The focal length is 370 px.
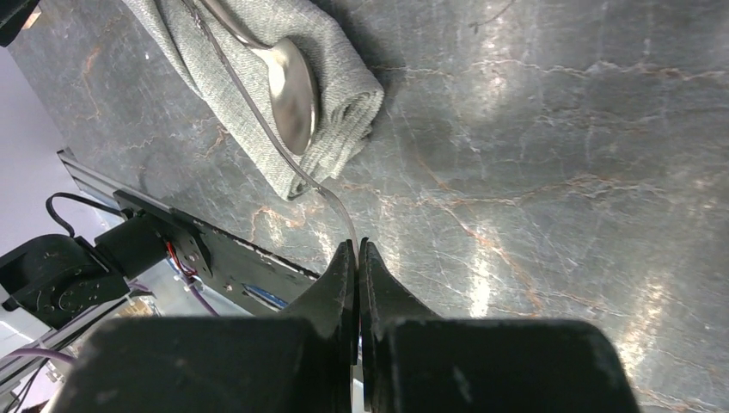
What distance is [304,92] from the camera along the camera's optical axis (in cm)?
15.3

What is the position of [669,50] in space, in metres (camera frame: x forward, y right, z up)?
(0.101, 0.084, 0.043)

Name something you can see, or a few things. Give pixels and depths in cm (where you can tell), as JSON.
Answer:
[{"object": "slim utensil", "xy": [272, 136]}, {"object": "spoon", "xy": [290, 82], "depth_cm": 15.8}]

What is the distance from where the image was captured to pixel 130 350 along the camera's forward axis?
0.106 ft

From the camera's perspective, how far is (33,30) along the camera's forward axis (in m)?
0.381

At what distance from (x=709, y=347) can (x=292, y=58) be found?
0.640 ft

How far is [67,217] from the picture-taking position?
0.643 meters

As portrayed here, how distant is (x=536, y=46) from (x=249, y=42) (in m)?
0.121

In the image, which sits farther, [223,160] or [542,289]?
[223,160]

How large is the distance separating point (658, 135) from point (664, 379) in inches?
4.32

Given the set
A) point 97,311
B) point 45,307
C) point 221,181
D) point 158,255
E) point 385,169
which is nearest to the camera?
point 385,169

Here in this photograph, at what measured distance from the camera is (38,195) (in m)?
0.606

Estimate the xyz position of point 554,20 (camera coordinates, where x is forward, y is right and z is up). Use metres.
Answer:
(0.113, 0.059, 0.058)

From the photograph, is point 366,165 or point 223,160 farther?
point 223,160

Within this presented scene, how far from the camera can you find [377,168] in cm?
19.1

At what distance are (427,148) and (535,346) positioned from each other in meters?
0.140

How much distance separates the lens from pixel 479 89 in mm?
139

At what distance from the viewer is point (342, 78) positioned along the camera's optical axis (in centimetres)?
14.6
